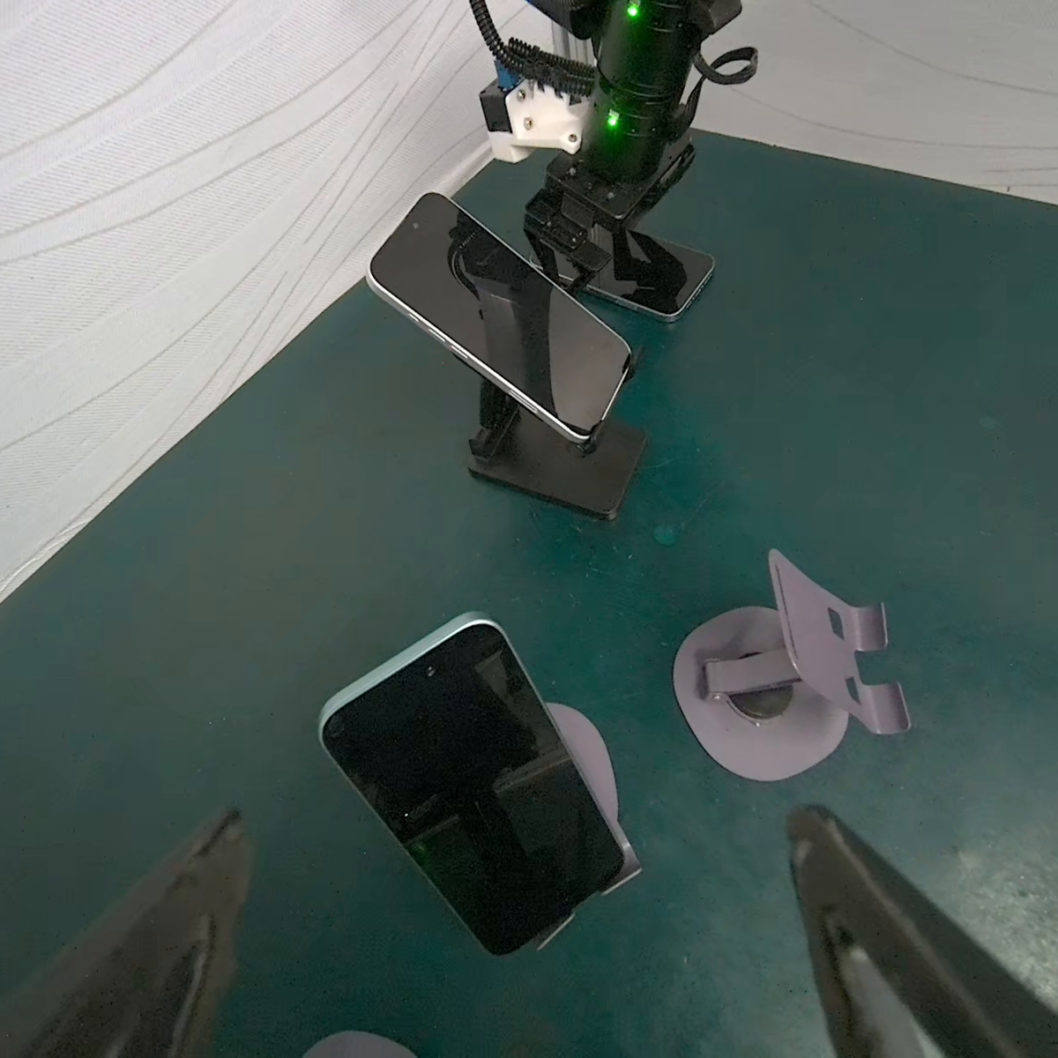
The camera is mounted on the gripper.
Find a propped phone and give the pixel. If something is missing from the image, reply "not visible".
x=473, y=778
